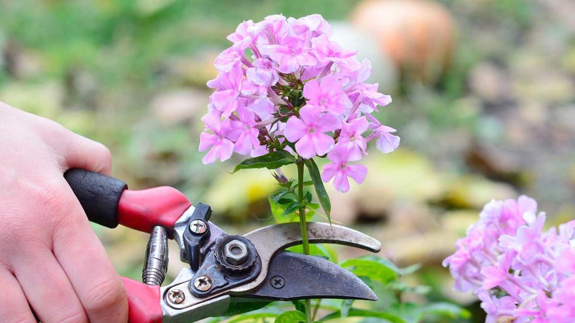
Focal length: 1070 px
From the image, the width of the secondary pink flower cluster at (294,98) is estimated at 8.3 cm.
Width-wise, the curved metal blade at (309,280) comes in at 1.9 cm.
